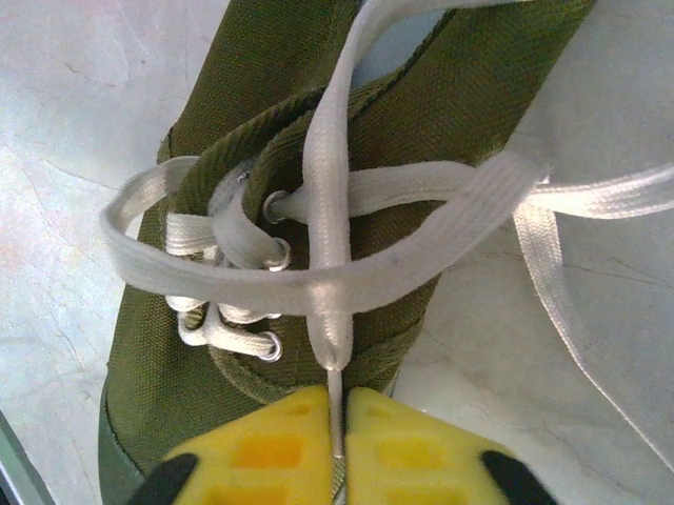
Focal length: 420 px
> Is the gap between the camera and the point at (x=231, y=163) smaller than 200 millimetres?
Yes
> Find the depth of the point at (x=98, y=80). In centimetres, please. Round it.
Approximately 21 centimetres
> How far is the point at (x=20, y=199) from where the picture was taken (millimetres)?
Approximately 248 millimetres
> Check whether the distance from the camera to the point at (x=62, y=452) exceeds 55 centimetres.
No
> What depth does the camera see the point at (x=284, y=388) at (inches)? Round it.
Approximately 4 inches
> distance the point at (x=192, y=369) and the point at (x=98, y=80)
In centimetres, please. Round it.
Approximately 17 centimetres
